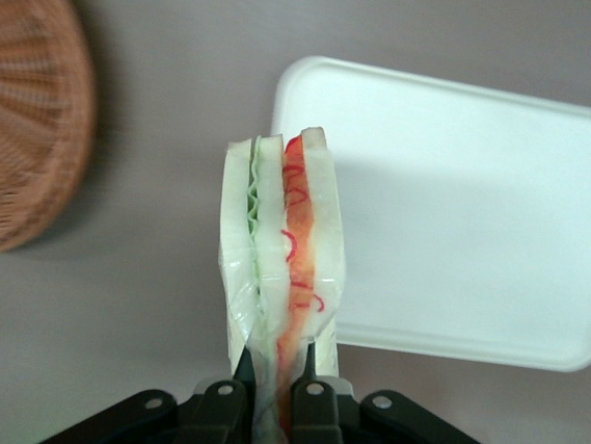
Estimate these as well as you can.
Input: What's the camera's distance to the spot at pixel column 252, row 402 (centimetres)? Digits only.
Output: 12.6
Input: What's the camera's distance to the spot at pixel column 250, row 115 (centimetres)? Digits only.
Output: 34.9
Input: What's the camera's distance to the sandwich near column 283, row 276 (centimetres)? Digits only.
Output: 14.0
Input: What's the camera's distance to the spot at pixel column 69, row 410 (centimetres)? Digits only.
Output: 45.9
